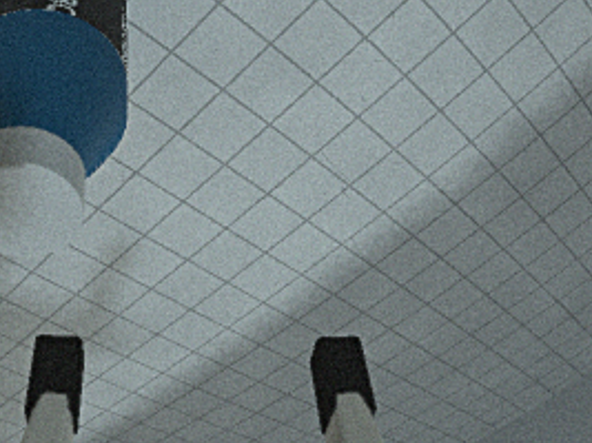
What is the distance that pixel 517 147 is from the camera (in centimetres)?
35.3

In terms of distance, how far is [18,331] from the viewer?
0.379 meters

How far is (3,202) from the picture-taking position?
0.147m

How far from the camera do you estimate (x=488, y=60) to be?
12.27 inches

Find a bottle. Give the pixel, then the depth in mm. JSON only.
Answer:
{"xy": [41, 87], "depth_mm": 156}

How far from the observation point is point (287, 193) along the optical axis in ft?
1.125

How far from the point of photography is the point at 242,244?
362 mm

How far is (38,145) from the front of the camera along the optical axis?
146mm
